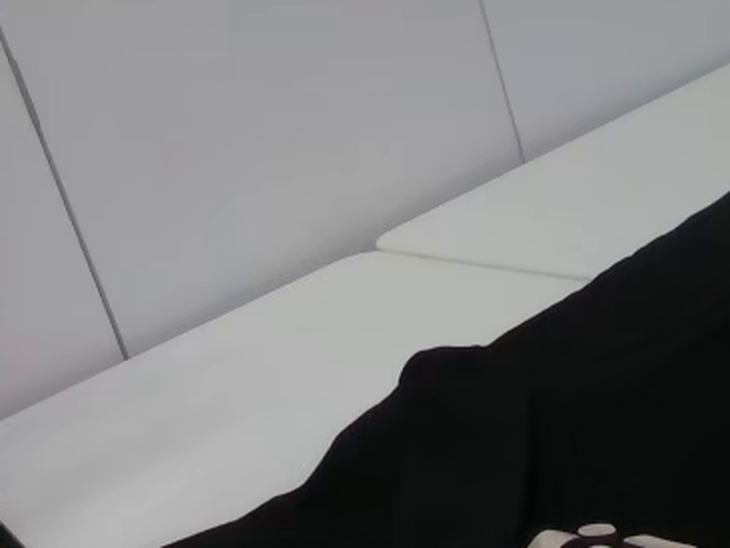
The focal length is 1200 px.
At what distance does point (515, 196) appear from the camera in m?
0.953

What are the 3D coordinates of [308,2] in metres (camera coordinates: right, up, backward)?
(-0.043, 0.208, -0.921)

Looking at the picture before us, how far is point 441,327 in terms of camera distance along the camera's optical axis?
2.402ft

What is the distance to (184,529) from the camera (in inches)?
22.93

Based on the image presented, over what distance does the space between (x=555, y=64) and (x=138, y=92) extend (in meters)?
0.386

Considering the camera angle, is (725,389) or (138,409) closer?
(725,389)

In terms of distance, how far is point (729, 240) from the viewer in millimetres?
718

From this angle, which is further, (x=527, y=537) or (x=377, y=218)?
(x=377, y=218)

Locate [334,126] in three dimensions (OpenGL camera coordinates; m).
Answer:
(-0.024, 0.116, -0.947)

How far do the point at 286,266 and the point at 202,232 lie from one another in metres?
0.077

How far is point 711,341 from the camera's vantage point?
600mm

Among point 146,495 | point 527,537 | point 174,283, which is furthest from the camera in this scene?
point 174,283

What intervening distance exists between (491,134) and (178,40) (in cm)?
29.7

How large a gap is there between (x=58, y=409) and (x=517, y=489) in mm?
397

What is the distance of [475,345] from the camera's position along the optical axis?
67.3 centimetres

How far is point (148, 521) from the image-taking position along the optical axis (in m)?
0.602

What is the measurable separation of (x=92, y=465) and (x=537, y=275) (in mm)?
297

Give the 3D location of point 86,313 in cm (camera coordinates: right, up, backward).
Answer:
(-20.0, -2.9, -85.7)

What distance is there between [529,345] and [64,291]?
0.357 m

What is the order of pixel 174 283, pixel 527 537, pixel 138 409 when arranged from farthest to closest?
pixel 174 283 > pixel 138 409 > pixel 527 537

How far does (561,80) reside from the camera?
106.2 centimetres

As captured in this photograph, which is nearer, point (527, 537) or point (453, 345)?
point (527, 537)

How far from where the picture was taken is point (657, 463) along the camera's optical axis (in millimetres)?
509
